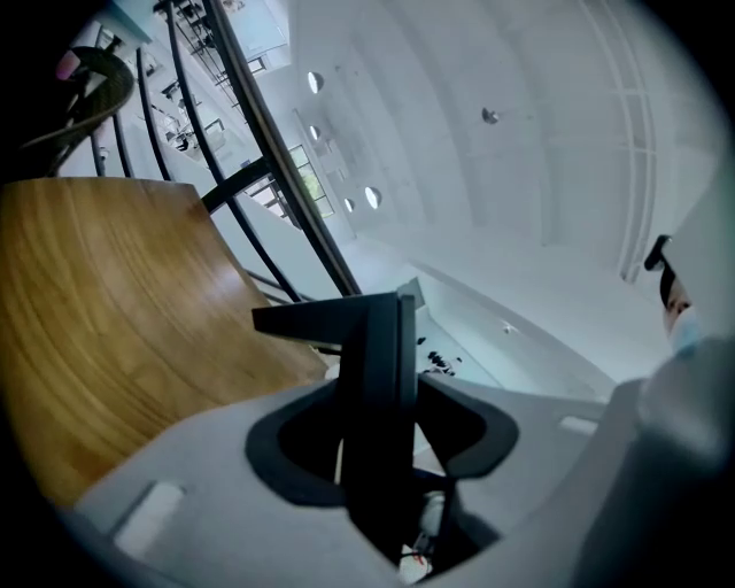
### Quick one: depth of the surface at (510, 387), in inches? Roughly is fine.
122 in

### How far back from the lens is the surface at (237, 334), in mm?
403 mm

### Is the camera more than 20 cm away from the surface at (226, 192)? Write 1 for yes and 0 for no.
1

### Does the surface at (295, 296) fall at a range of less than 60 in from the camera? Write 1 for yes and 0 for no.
1

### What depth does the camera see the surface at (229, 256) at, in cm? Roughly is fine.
51 cm

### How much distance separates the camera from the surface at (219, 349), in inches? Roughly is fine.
13 in

